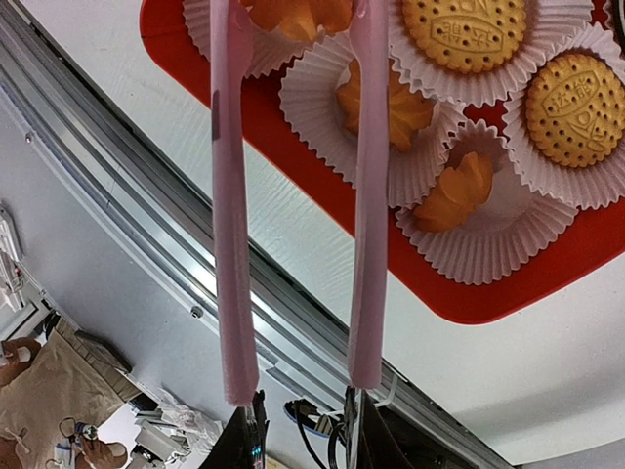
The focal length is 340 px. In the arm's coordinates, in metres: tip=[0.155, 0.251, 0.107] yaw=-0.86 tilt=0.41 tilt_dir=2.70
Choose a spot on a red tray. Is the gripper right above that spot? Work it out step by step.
Red tray: at (571, 264)
Going straight down, the gripper lands at: (380, 214)
Error right in the image ~ 0.084 m
Error up in the image ~ 0.030 m (measured parallel to the ground, though from here the point appears below the landing spot)
Image right, in the arm's axes = (cos(yaw), sin(yaw)) = (cos(-0.86), sin(-0.86)) = (0.652, -0.758)
Image up, in the arm's axes = (-sin(yaw), cos(yaw)) = (0.758, 0.652)
Move = error right * image right + error up * image up = 0.084 * (0.652, -0.758) + 0.030 * (0.758, 0.652) = (0.078, -0.044) m
Target = tip + move = (0.155, 0.251) + (0.078, -0.044) = (0.233, 0.207) m
Length of the move = sqrt(0.078**2 + (-0.044)**2) = 0.090 m
Lined up (within 0.02 m)? 0.090 >= 0.02, so no
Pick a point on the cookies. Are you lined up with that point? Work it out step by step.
Cookies: at (466, 29)
Going straight down, the gripper lands at: (380, 214)
Error right in the image ~ 0.029 m
Error up in the image ~ 0.100 m
Image right, in the arm's axes = (cos(yaw), sin(yaw)) = (cos(-0.86), sin(-0.86)) = (0.652, -0.758)
Image up, in the arm's axes = (-sin(yaw), cos(yaw)) = (0.758, 0.652)
Move = error right * image right + error up * image up = 0.029 * (0.652, -0.758) + 0.100 * (0.758, 0.652) = (0.095, 0.043) m
Target = tip + move = (0.155, 0.251) + (0.095, 0.043) = (0.250, 0.294) m
Length of the move = sqrt(0.095**2 + 0.043**2) = 0.104 m
Lined up (within 0.02 m)? 0.104 >= 0.02, so no
